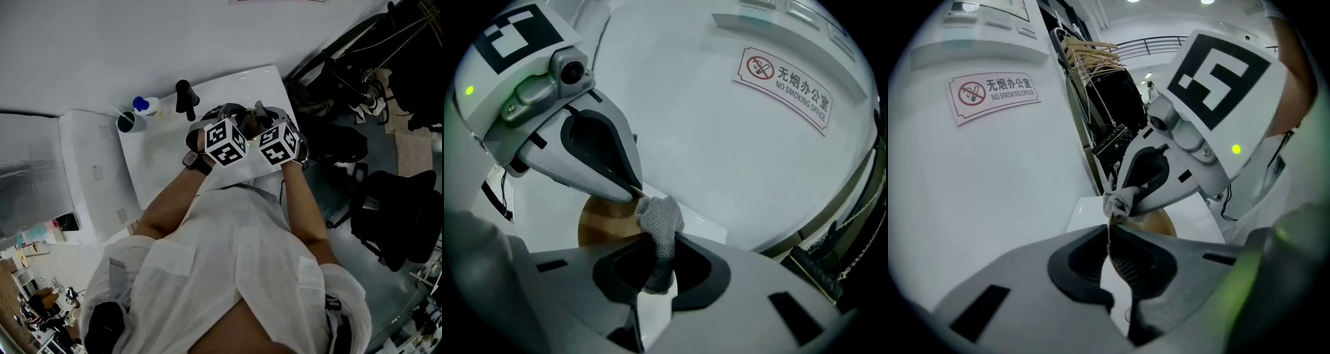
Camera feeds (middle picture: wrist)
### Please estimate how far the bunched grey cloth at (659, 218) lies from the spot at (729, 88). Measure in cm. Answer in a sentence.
distance from the bunched grey cloth at (659, 218) to the spot at (729, 88) is roughly 29.1 cm

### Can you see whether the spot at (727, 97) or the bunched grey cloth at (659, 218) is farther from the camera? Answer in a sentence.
When the spot at (727, 97) and the bunched grey cloth at (659, 218) are compared by camera distance, the farther is the spot at (727, 97).

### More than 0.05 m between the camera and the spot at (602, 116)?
Yes.

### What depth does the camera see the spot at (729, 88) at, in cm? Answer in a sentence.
The camera sees the spot at (729, 88) at a depth of 17.0 cm.

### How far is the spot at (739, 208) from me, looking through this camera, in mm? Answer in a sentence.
In this image, the depth of the spot at (739, 208) is roughly 245 mm.

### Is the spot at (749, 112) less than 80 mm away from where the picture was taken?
No.

